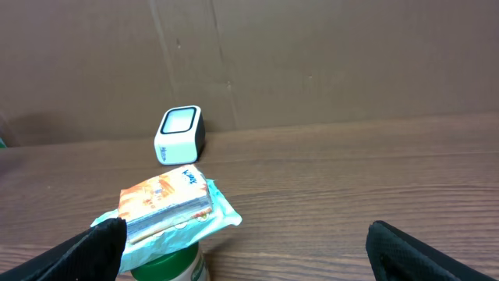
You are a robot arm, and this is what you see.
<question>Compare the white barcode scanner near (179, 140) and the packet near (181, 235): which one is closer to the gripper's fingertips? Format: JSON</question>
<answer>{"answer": "packet"}</answer>
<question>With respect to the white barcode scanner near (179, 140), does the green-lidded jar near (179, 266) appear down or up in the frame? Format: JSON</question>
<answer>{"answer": "down"}</answer>
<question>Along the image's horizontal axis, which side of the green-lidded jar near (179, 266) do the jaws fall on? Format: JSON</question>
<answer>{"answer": "right"}</answer>
